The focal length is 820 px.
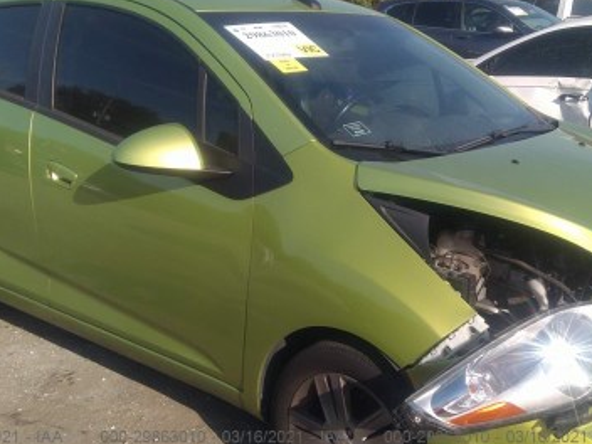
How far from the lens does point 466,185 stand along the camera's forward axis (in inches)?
99.0

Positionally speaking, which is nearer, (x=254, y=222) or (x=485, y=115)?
(x=254, y=222)

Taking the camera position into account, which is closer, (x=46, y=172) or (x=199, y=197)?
(x=199, y=197)

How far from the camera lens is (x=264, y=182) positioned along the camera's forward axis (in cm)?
276

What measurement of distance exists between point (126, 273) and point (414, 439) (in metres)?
1.39

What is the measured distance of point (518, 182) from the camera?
260 cm

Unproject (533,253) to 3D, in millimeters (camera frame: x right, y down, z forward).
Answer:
(767, 100, 2584)

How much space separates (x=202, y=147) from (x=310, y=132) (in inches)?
14.9

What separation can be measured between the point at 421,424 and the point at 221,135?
130 centimetres

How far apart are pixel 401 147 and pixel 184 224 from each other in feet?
2.68

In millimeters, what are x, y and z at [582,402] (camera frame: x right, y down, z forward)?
(774, 489, 2149)

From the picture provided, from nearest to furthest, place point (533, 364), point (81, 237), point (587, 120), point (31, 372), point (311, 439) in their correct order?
point (533, 364) → point (311, 439) → point (81, 237) → point (31, 372) → point (587, 120)

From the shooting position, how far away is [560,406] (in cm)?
212

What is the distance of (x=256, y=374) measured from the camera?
2.84 meters

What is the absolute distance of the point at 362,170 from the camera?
8.58 ft

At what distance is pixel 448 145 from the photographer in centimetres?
298

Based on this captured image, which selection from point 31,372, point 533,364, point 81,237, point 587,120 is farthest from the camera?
point 587,120

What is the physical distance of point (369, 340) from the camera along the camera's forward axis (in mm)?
2404

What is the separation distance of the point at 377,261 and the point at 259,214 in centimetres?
49

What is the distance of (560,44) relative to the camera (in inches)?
262

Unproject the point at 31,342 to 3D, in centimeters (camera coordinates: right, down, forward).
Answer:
(-136, 62, 439)

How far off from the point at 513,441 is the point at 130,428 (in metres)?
1.89

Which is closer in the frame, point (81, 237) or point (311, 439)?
point (311, 439)
